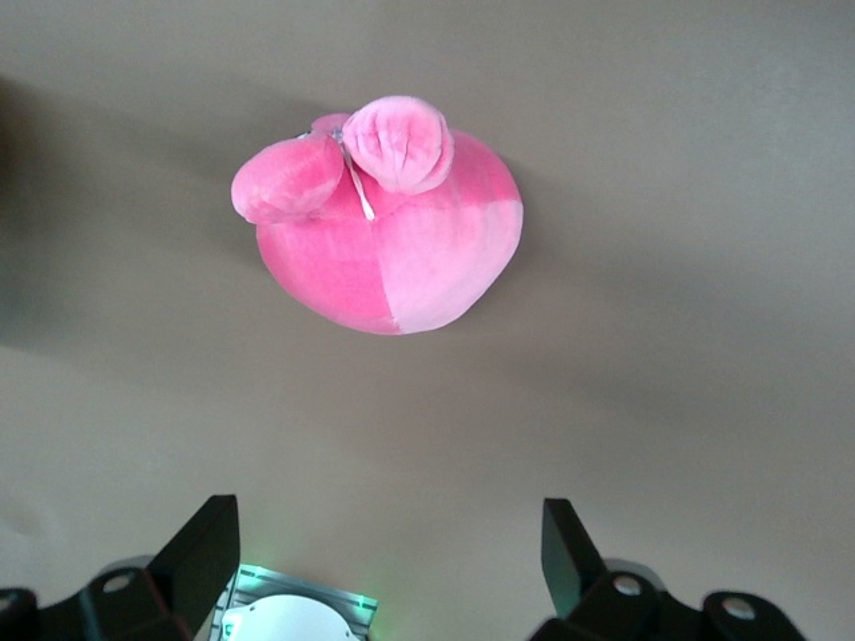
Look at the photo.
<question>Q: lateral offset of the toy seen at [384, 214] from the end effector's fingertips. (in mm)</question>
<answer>Left 13 millimeters</answer>
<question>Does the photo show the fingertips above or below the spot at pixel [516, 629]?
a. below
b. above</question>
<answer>b. above</answer>
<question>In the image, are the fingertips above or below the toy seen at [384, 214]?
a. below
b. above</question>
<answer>a. below</answer>
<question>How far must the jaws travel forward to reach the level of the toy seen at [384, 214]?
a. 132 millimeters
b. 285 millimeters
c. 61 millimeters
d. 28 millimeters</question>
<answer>a. 132 millimeters</answer>
